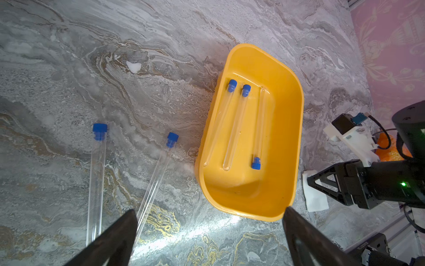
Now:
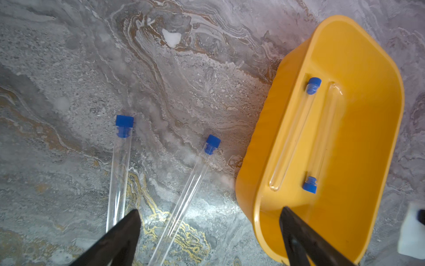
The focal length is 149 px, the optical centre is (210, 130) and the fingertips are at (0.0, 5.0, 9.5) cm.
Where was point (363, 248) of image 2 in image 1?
[292, 197]
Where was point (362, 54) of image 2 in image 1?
[269, 66]
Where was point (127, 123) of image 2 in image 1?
[102, 129]
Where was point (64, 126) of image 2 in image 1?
[50, 137]
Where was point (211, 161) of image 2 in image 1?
[173, 153]
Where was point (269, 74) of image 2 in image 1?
[212, 86]
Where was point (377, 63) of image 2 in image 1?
[280, 70]
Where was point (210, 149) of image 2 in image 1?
[171, 143]
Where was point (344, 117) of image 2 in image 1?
[274, 111]
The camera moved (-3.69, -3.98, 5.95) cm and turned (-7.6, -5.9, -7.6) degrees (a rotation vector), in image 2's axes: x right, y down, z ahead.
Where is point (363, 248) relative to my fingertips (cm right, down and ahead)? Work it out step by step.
Match in image 1: (292, 197)
Lens distortion: small
Without the rotation = (292, 197) rotated by (7.6, 5.9, 7.6) degrees = (299, 189)
Disparity in x = 299 - 363 = -64 px
Pixels from centre = 299 - 210 = 89 px
Depth = (focal length * move right - pixels from centre * move ahead) / disparity = (149 * (-3.69) - 89 * 5.95) / (-64) = (-549.81 - 529.55) / (-64) = -1079.36 / (-64) = 16.9 cm
Right of the camera ~ 17.4 cm
Down from the camera ~ 12.5 cm
From the fingertips = (right, down, depth) - fingertips = (17.4, 12.5, 16.9) - (0.0, 5.0, 9.5) = (17.4, 7.5, 7.4) cm
Between the fingers? no
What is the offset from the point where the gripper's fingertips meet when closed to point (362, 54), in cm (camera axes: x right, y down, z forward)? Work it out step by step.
Match in image 1: (269, 66)
Lens distortion: small
Without the rotation = (269, 66) rotated by (7.6, 5.9, 7.6) degrees = (303, 48)
Disparity in x = 303 - 362 = -59 px
Pixels from centre = 303 - 210 = 93 px
Depth = (focal length * move right - pixels from centre * move ahead) / disparity = (149 * (-3.69) - 93 * 5.95) / (-59) = (-549.81 - 553.35) / (-59) = -1103.16 / (-59) = 18.7 cm
Right of the camera ~ 19.1 cm
Down from the camera ~ -8.9 cm
From the fingertips = (right, down, depth) - fingertips = (19.1, -8.9, 18.7) - (0.0, 5.0, 9.5) = (19.1, -13.9, 9.2) cm
Between the fingers? no
